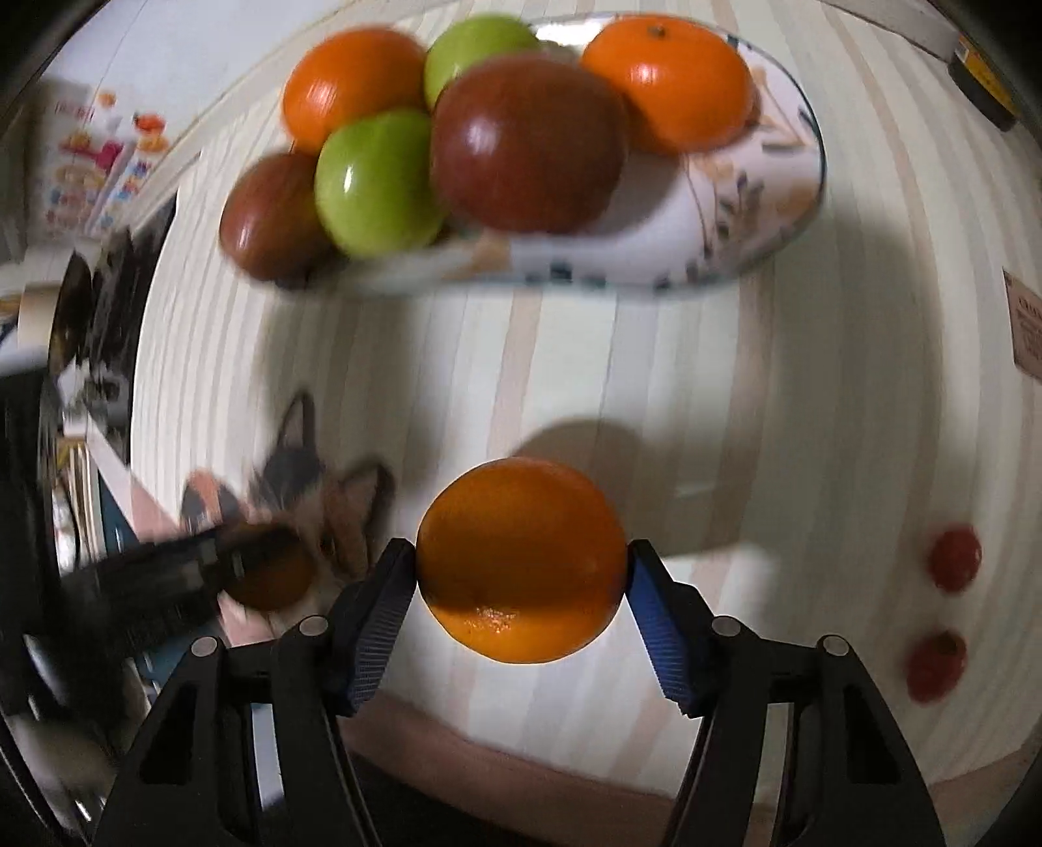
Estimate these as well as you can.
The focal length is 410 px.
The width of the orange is 5.5 centimetres.
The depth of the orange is 9.2 centimetres.
